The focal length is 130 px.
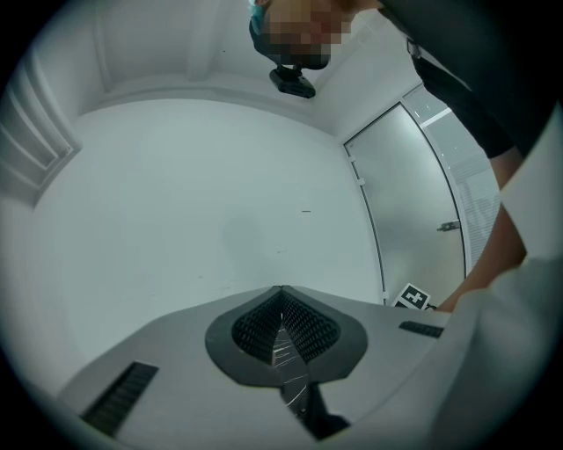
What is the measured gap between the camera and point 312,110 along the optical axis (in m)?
1.719

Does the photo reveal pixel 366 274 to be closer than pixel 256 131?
No

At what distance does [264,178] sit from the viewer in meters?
0.899

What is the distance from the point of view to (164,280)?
1.683 ft

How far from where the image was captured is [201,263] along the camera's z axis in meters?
0.626

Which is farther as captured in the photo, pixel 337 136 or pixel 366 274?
pixel 337 136

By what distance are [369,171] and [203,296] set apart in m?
1.896

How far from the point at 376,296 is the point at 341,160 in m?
1.640

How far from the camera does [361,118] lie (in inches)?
49.73

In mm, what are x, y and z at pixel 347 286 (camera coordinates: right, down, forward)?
(569, 552, 1041)

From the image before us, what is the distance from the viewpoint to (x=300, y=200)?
1.001m

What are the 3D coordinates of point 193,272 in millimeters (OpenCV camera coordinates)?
(-470, 254, 597)

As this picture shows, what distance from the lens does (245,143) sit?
88.6cm

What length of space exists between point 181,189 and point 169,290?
1.818 feet

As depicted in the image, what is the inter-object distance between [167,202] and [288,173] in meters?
0.839

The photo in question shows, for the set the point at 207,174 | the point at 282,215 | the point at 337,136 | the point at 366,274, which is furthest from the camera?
the point at 337,136

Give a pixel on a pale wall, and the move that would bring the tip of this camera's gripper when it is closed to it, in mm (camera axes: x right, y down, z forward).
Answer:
(193, 193), offset (-516, -226, 559)

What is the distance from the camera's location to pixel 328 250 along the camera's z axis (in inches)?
40.31
